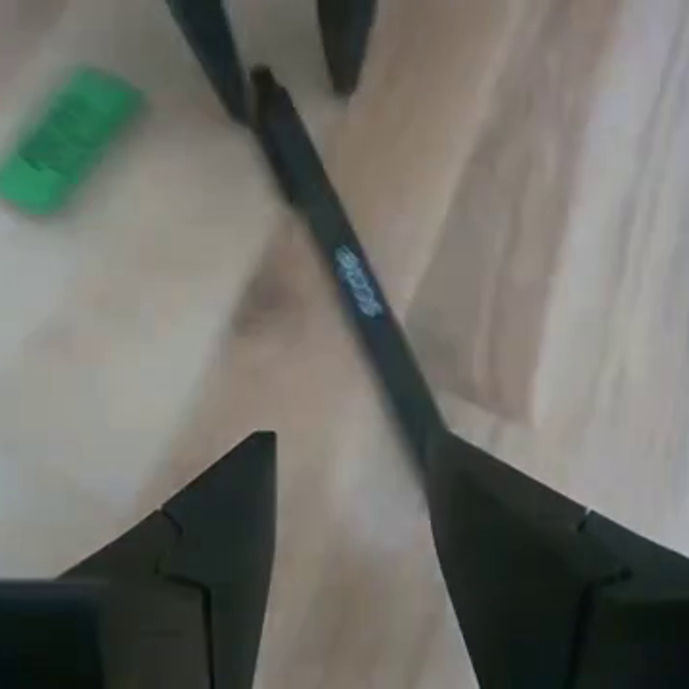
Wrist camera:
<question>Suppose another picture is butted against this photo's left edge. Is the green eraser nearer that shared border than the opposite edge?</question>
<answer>yes</answer>
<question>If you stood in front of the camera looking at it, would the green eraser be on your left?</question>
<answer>no</answer>
